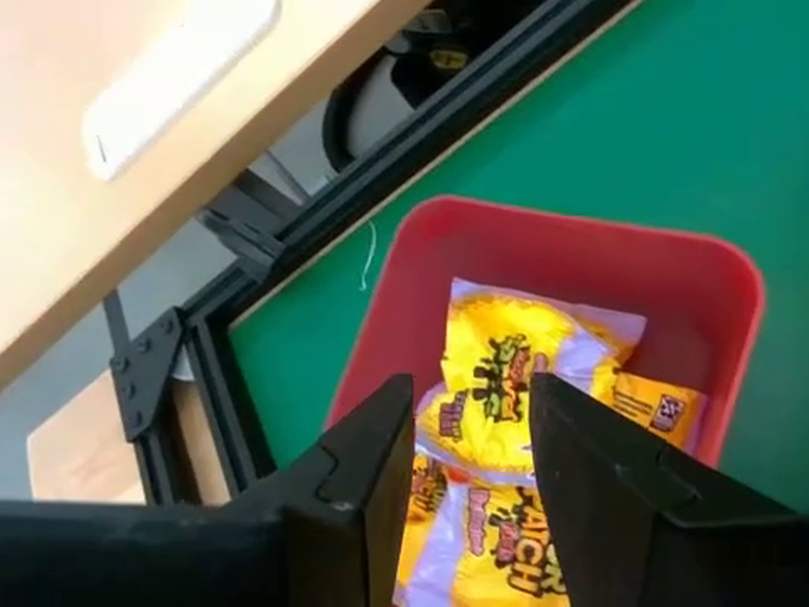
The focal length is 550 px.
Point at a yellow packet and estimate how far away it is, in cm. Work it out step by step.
Position in the image: (663, 405)
Opposite edges: (613, 399), (697, 421)
Size in the image = √((697 - 613)² + (421 - 399)²) = 87 px
Actual size ≈ 2.7 cm
Distance from the camera = focal length × actual size / size in the image = 550 × 2.7 / 87 = 17.1 cm
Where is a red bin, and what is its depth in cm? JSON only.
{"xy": [666, 275], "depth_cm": 18.9}
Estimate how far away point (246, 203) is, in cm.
34.5
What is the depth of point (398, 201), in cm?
30.7
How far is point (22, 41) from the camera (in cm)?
55.5
